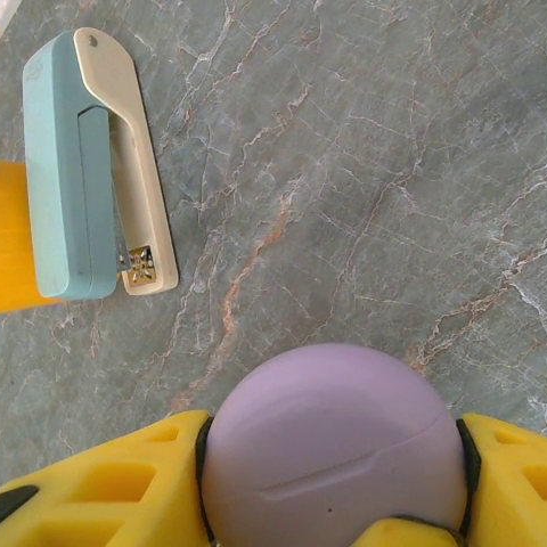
The straight-line distance between the gripper tips and the lilac charging case near (x=333, y=450) is 0.022m.
